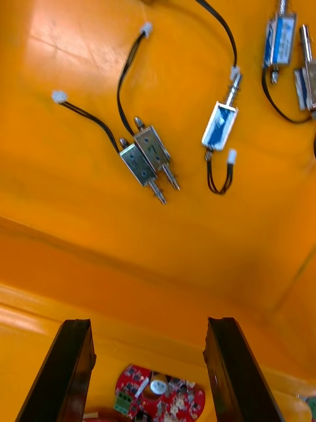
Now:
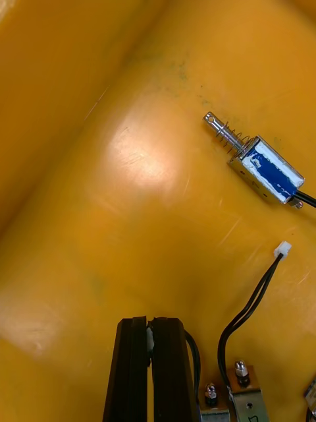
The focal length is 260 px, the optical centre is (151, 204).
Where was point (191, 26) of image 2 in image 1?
out of view
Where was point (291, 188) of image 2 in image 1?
out of view
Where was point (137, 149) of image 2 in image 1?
out of view
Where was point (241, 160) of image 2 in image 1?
out of view
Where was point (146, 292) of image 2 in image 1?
[81, 97]
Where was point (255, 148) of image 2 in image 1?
out of view
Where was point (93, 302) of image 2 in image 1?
[48, 114]
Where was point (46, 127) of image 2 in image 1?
out of view
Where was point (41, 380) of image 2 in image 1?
[33, 177]
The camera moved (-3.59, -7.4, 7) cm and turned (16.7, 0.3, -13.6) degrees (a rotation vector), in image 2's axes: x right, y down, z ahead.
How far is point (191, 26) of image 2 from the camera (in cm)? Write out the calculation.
Match in image 1: out of view, so can't triangulate
Depth by eye ≈ 12.6 cm
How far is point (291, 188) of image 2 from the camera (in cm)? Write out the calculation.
Match in image 1: out of view, so can't triangulate
Depth by eye ≈ 11.3 cm
